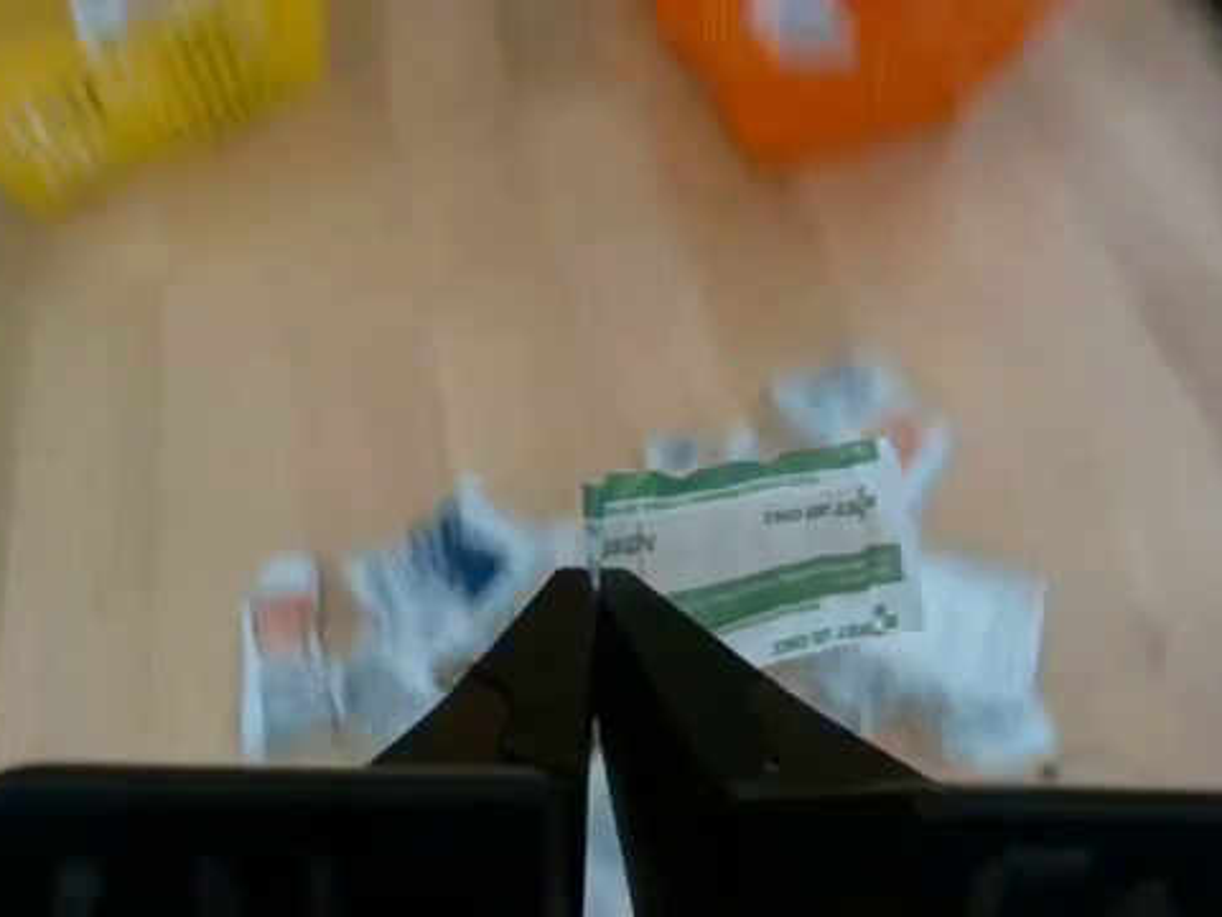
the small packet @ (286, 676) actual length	5 centimetres
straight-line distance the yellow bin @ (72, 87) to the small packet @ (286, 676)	21 centimetres
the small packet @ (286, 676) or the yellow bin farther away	The yellow bin
